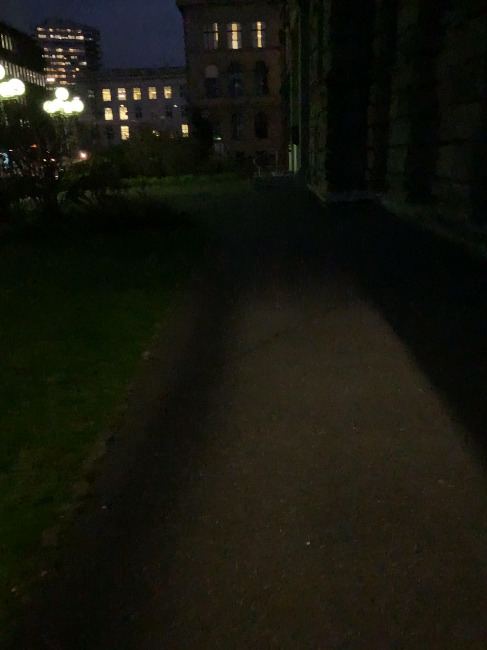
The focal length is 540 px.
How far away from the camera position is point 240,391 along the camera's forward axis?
324 centimetres

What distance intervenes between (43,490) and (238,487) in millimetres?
856

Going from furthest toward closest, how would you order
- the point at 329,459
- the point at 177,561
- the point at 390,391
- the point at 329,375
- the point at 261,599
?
the point at 329,375
the point at 390,391
the point at 329,459
the point at 177,561
the point at 261,599

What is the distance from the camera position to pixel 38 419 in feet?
9.76

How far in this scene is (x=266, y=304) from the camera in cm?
492

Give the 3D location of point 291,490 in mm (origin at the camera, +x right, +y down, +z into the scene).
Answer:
(210, 733, 2291)

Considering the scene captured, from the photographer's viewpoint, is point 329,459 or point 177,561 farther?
point 329,459

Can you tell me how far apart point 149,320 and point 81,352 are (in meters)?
0.86

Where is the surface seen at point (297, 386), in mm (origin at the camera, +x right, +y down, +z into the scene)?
(330, 413, 3262)

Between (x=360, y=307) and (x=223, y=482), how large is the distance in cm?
274

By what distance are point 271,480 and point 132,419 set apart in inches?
38.2

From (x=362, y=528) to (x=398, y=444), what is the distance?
2.12ft

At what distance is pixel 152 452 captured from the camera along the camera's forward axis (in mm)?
2643

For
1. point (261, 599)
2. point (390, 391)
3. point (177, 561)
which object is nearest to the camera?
point (261, 599)

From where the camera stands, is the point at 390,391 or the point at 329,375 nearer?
the point at 390,391

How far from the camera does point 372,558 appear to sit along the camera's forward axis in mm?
1896

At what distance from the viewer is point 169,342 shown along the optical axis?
409 centimetres

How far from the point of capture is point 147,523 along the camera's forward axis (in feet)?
7.02

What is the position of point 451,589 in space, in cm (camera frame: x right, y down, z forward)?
(69, 89, 176)

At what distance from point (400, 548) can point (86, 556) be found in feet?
3.78

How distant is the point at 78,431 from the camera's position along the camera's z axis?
2.85m

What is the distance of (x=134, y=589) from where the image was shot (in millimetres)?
1820

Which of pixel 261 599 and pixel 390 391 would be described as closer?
pixel 261 599
